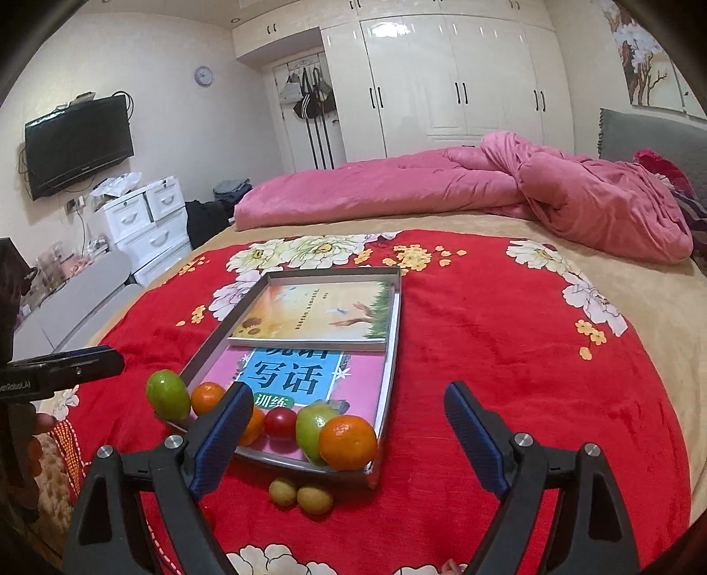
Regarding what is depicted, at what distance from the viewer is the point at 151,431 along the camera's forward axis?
22.1 centimetres

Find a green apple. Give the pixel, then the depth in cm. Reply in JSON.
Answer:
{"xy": [168, 394], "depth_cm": 19.8}

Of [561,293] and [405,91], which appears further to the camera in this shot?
[405,91]

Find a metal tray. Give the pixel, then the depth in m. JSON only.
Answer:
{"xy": [336, 275], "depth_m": 0.419}

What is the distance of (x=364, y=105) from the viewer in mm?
2027

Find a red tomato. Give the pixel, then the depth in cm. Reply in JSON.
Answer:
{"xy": [281, 423], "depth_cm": 20.0}

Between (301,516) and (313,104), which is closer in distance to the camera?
(301,516)

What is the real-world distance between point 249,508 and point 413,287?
0.335 meters

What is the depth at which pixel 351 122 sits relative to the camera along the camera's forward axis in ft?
7.076

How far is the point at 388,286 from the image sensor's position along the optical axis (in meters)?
0.383

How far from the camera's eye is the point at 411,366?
26.2cm

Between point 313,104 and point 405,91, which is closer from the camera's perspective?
point 405,91

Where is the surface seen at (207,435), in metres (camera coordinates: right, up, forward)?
(-0.047, -0.041, 0.073)

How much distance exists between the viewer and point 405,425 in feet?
0.681

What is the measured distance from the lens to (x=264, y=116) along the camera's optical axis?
2.540m

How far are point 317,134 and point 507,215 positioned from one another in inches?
117.98

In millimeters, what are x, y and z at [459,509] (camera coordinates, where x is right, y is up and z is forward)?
(75, -138, 138)

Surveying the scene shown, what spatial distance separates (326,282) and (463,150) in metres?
0.959

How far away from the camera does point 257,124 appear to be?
2458mm

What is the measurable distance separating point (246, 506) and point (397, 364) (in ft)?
0.648
